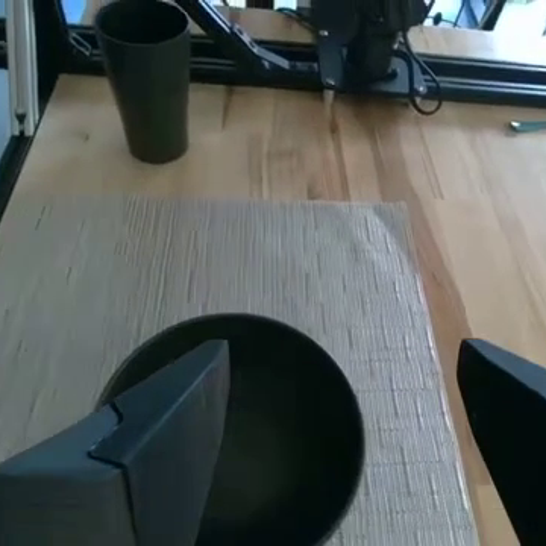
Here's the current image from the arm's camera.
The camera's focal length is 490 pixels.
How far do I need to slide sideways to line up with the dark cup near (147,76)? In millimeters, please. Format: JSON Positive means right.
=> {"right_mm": -144}
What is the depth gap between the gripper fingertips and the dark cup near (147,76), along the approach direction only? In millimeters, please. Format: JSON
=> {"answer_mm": 345}
